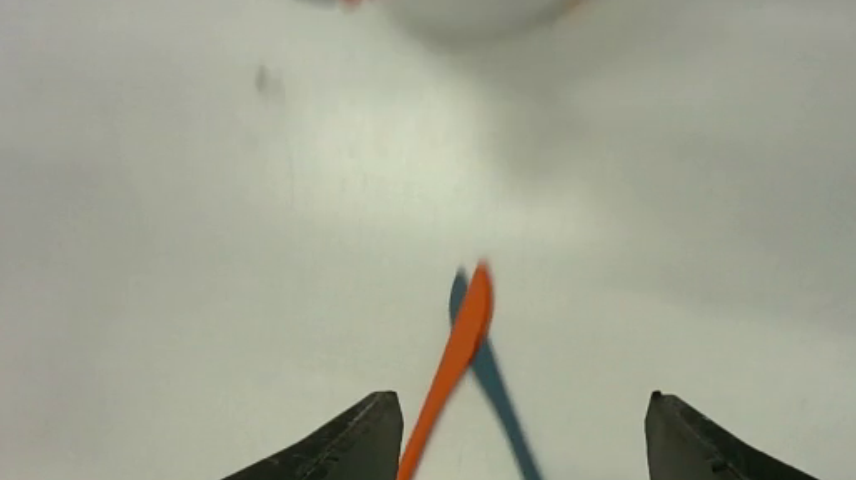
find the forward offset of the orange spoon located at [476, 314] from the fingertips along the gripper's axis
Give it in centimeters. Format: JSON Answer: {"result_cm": 10.9}
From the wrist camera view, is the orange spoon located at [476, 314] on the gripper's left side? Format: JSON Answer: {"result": true}
